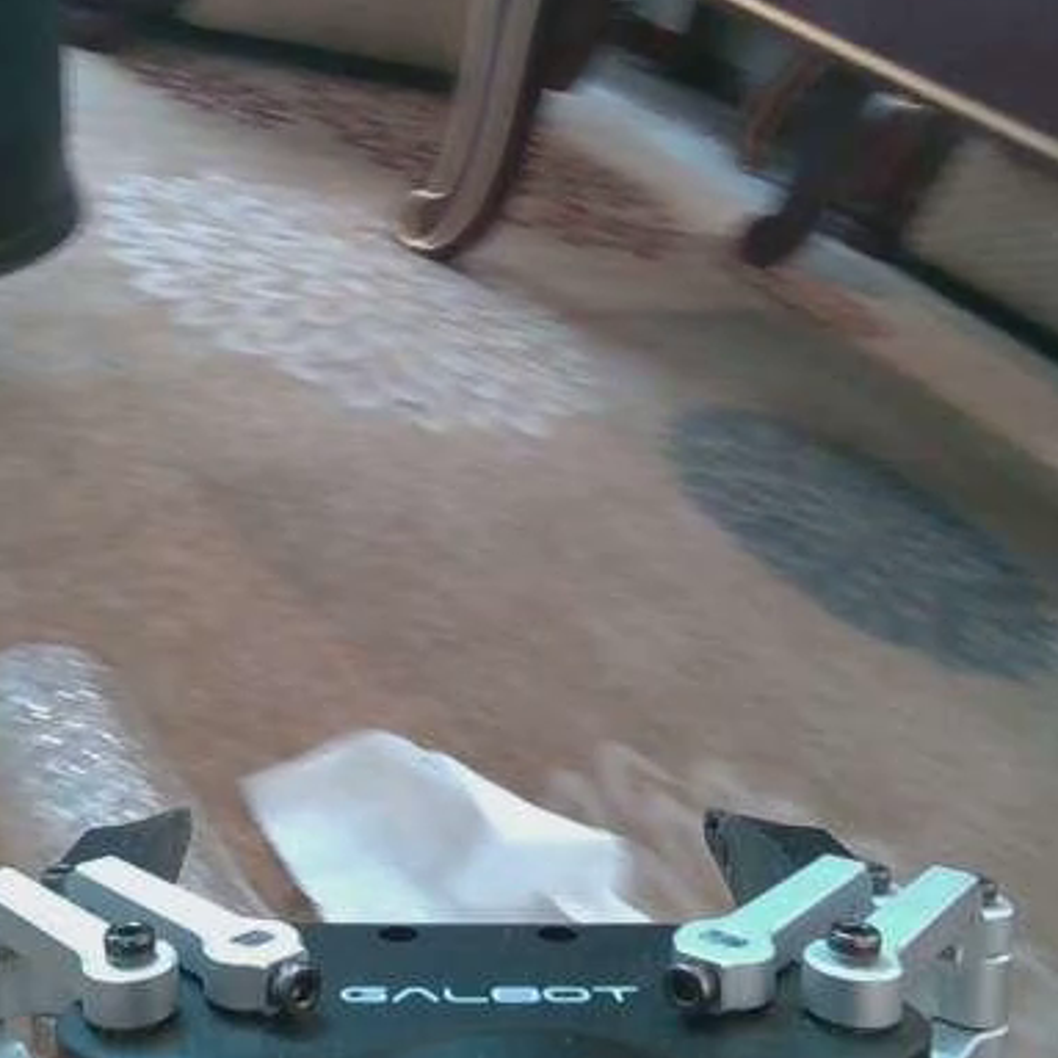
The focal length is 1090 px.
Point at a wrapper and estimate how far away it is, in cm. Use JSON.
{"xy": [426, 838], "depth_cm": 44.5}
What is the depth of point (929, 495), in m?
1.06
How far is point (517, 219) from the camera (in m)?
1.31
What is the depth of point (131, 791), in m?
0.38
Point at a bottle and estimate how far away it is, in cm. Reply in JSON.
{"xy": [67, 744], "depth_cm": 38.4}
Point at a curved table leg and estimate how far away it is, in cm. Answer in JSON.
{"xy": [495, 106], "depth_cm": 99.2}
